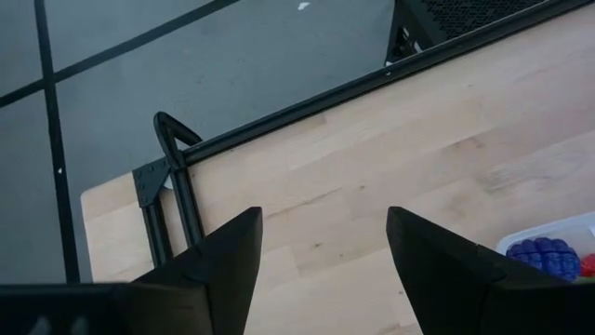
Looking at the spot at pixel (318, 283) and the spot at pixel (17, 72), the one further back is the spot at pixel (17, 72).
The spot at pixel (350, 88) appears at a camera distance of 0.425m.
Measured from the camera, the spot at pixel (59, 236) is 1.426m away.
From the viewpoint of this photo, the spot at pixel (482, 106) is 0.404m away.
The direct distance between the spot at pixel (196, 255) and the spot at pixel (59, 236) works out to 1.788m.
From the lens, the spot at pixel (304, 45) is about 1.426m away.
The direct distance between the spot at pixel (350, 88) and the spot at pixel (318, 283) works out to 0.269m.
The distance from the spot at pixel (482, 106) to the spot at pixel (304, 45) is 1.164m.
